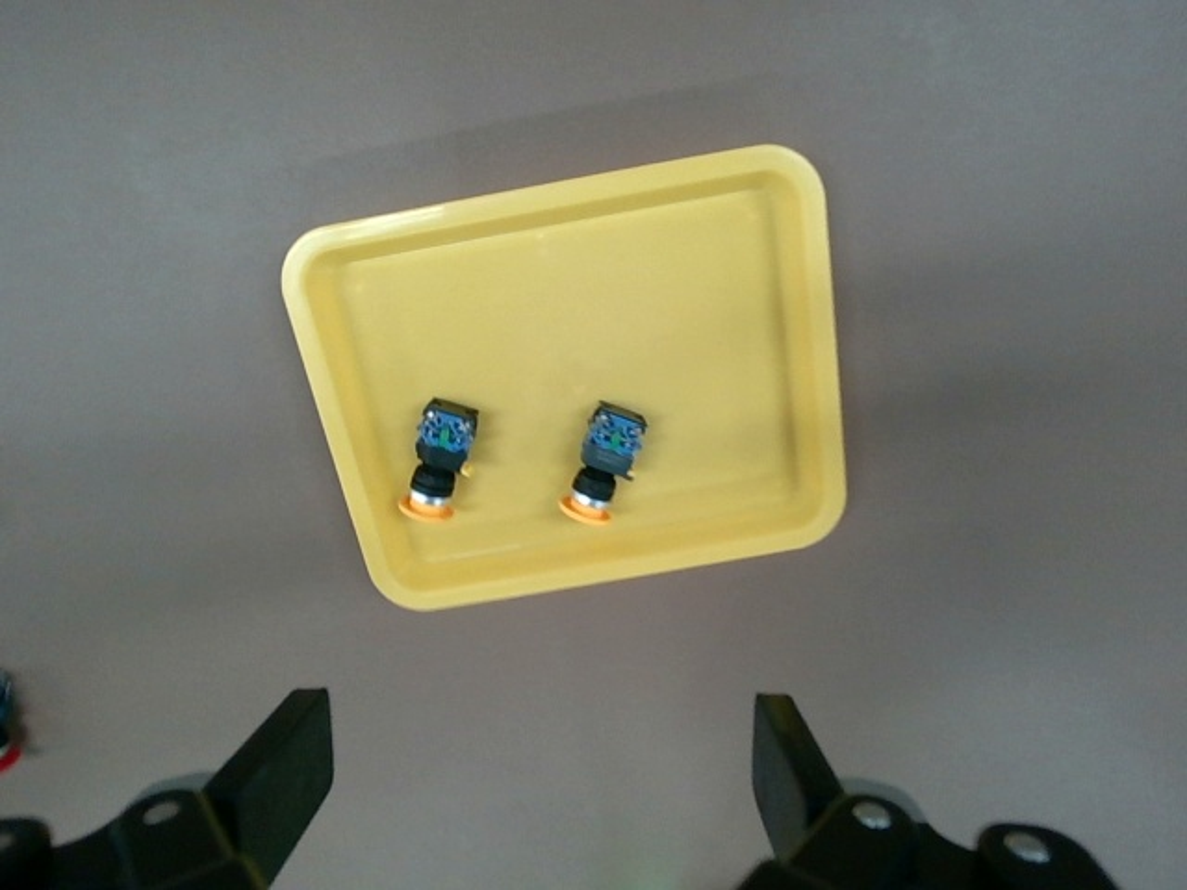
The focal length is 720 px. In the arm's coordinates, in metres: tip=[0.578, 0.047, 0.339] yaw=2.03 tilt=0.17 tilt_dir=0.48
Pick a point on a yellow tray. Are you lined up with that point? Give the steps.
Yellow tray: pixel (661, 288)
Going straight down, the gripper lands at: (575, 393)
Offset right in the picture ≈ 0.057 m
Offset up in the picture ≈ 0.070 m
Picture right, in the arm's axes = (cos(yaw), sin(yaw)) = (cos(2.03), sin(2.03)) = (-0.443, 0.896)
Picture up, in the arm's axes = (-sin(yaw), cos(yaw)) = (-0.896, -0.443)
Move = offset right * picture right + offset up * picture up = 0.057 * (-0.443, 0.896) + 0.070 * (-0.896, -0.443) = (-0.088, 0.020) m
Target = tip + move = (0.578, 0.047) + (-0.088, 0.020) = (0.490, 0.067) m
Distance to move = sqrt((-0.088)^2 + 0.020^2) = 0.090 m
Lined up (within 0.02 m)? 0.090 >= 0.02, so no
